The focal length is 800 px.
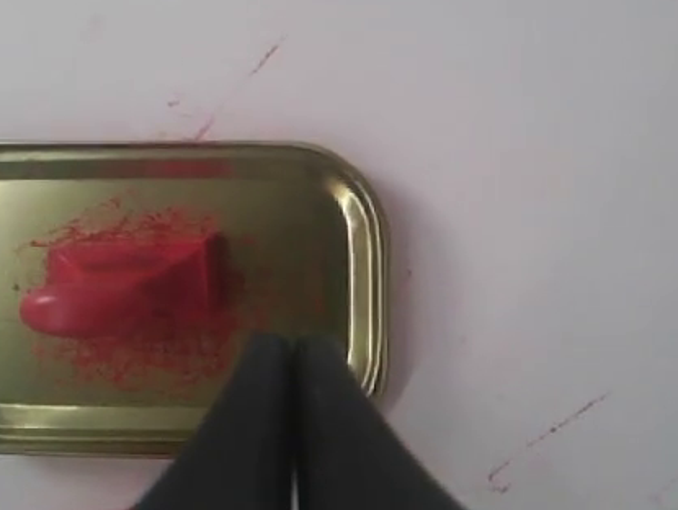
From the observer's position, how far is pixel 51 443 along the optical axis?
0.22 meters

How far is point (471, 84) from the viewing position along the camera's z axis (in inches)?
8.51

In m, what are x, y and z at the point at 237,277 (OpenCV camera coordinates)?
(-0.028, 0.006, 0.218)

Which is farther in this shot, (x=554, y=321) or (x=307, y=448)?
(x=554, y=321)

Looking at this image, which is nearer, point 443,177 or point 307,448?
point 307,448

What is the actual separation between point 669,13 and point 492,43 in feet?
0.15

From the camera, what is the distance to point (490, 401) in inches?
8.75

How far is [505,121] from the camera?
0.710 feet

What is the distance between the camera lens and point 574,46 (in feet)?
0.70

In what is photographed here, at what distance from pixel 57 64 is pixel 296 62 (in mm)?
68

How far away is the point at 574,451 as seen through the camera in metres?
0.22

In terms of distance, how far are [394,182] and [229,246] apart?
4.8cm

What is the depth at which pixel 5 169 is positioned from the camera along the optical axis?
219mm

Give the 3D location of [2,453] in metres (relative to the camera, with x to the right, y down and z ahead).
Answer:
(-0.096, 0.056, 0.227)

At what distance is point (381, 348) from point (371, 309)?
0.01 meters

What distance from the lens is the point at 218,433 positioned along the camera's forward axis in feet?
0.30

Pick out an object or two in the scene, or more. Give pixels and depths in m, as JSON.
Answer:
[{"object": "gold lid", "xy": [312, 213], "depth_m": 0.215}, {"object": "red stamp", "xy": [124, 283], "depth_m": 0.218}]

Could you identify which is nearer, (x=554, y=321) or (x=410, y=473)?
(x=410, y=473)
